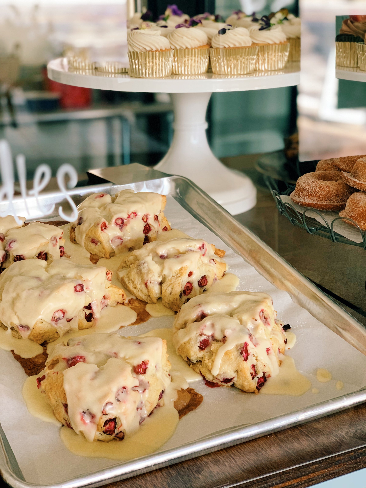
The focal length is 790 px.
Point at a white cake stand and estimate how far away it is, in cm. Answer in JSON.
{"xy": [190, 122], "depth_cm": 106.7}
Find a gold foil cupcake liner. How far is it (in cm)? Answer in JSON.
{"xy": [234, 60], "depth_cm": 101.6}
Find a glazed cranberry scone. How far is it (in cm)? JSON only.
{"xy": [105, 383], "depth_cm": 65.1}
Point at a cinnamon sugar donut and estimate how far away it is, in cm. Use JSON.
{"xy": [322, 191], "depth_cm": 83.0}
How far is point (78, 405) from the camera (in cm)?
64.7
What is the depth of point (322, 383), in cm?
68.5
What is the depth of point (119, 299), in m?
0.787
